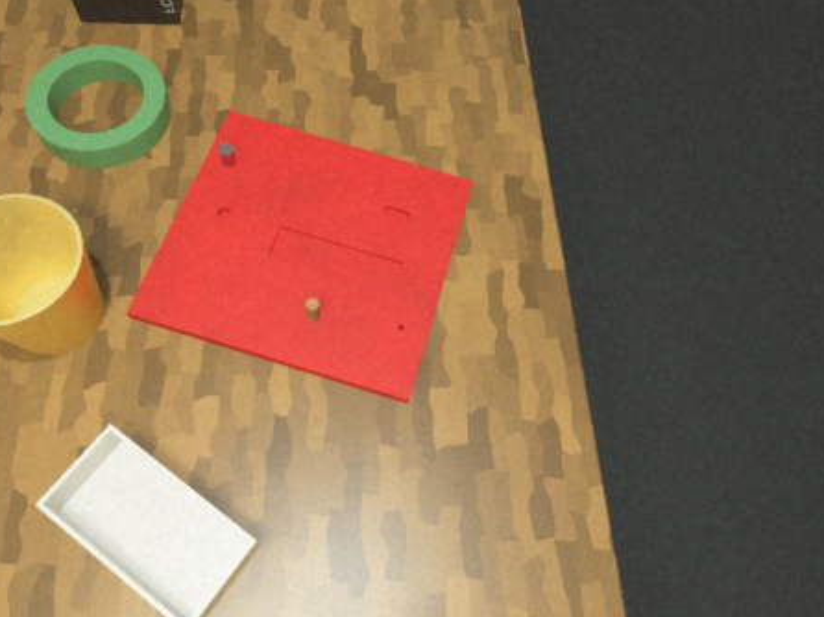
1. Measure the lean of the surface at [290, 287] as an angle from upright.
about 90°
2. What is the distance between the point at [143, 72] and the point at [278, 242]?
about 7.5 in
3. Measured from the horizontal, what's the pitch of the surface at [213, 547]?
about 0°
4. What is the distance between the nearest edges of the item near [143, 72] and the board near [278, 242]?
about 1.8 in
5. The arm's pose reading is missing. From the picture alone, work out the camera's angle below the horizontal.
about 66°
